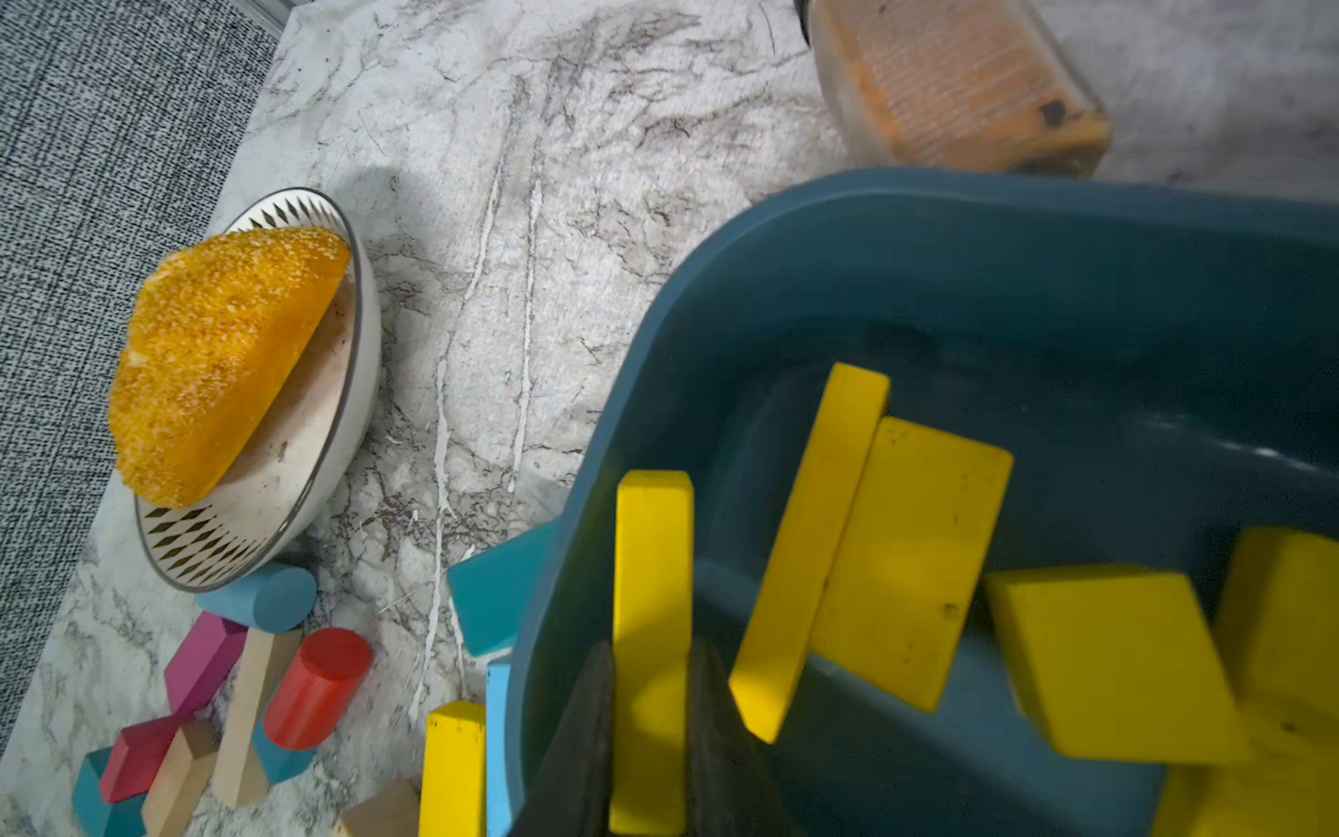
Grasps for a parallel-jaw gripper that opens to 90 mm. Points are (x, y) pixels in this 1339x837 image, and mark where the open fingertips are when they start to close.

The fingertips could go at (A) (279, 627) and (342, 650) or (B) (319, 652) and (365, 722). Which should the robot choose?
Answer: B

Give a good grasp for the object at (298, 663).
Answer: [[337, 596], [347, 770]]

